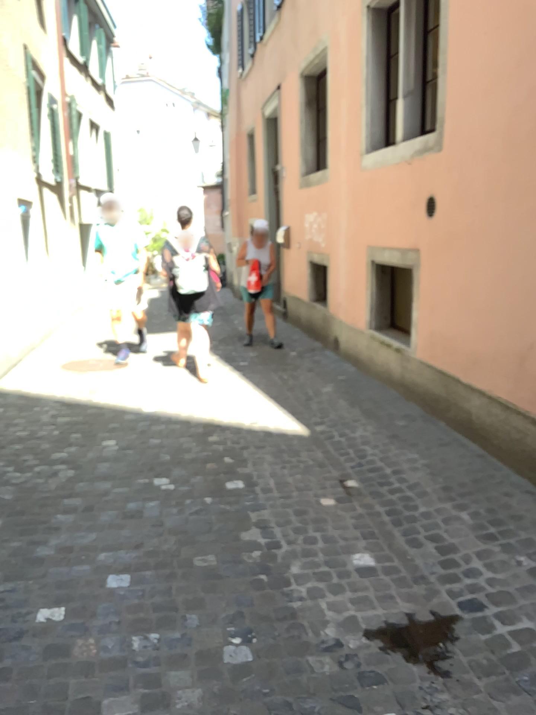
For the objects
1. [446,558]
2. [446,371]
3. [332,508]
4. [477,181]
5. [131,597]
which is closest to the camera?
[131,597]

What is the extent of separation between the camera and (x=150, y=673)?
1.92m

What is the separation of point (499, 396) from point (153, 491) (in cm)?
201

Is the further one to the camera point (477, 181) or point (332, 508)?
point (477, 181)

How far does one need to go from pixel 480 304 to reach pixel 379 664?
2268 mm

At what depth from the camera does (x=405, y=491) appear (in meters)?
3.25

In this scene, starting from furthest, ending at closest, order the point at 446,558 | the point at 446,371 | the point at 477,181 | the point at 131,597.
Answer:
the point at 446,371 → the point at 477,181 → the point at 446,558 → the point at 131,597

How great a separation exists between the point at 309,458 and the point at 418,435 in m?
0.77

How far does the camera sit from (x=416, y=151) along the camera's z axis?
4.39m

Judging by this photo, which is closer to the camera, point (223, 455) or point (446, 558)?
point (446, 558)

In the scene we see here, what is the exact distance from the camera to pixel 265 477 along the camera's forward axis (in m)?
3.50

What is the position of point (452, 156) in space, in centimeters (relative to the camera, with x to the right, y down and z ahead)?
(117, -127, 384)

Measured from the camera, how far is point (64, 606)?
2.24m

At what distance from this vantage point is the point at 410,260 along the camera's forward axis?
4609 millimetres

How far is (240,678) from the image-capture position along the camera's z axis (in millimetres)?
1908

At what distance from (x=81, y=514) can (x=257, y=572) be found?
1000 millimetres

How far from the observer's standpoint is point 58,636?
6.80 ft

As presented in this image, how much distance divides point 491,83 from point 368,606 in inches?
112

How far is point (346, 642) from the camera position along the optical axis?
6.91 feet

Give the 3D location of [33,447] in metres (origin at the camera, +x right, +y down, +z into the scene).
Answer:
(-1.51, 0.59, 3.85)

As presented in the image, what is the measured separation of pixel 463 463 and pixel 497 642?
58.3 inches

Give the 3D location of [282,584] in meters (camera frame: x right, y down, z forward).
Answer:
(0.05, 0.92, 2.43)
